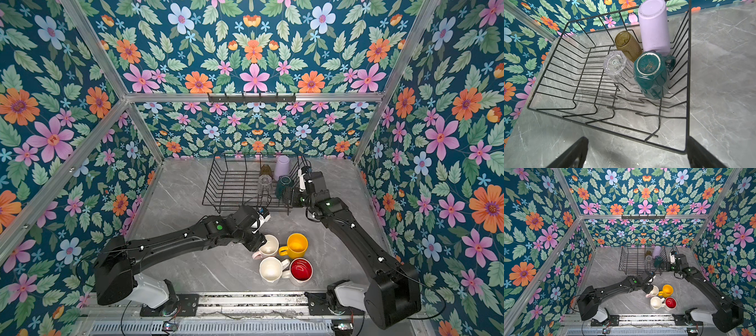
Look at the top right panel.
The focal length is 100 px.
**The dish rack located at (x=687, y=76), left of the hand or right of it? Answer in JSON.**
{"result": "right"}

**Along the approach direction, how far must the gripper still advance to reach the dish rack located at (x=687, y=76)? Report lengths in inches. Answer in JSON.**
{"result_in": 4.2}

